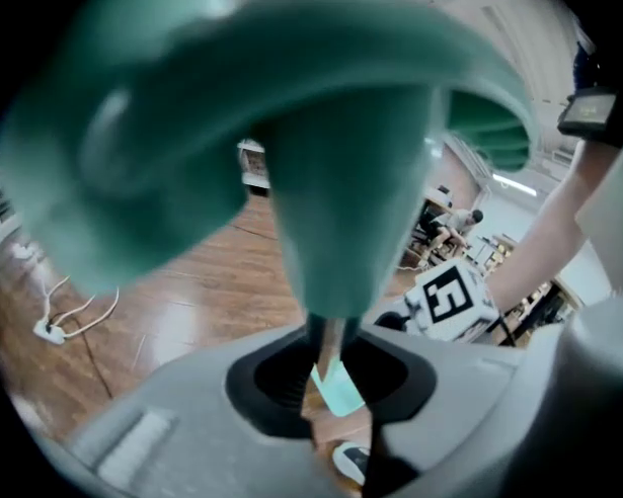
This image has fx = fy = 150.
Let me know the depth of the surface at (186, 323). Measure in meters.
0.425 meters

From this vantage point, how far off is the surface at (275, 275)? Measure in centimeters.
76.2 centimeters

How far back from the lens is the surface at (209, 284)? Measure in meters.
0.590 meters

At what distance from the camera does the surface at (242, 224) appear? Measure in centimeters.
108.7 centimeters

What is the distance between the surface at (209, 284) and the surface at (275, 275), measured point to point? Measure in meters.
0.311 meters

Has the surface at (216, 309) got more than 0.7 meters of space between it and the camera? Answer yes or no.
no

